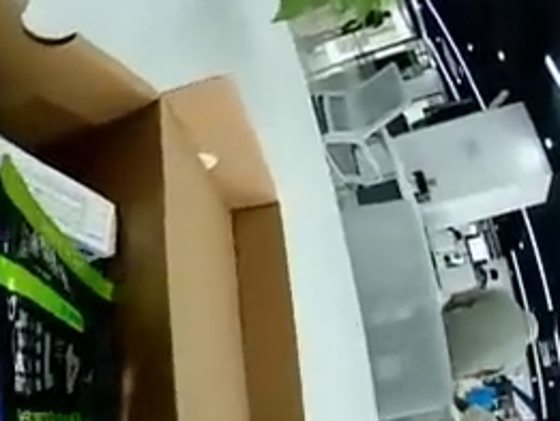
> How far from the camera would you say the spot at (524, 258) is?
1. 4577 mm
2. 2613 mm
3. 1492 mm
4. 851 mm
1.
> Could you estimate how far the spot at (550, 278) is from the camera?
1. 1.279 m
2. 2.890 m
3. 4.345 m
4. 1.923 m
3.
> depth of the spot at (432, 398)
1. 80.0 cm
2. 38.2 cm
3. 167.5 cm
1.
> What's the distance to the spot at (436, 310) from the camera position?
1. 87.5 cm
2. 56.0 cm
1.
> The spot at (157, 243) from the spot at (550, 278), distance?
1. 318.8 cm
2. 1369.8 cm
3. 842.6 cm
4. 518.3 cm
4.
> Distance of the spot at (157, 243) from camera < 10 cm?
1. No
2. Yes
1.
